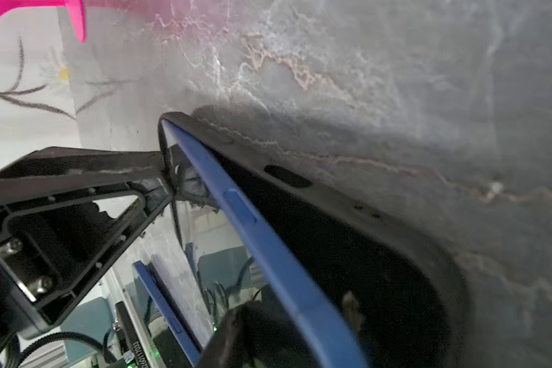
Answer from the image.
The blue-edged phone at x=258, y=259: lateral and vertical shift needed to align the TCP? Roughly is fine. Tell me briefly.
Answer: About 0.01 m left and 0.03 m up.
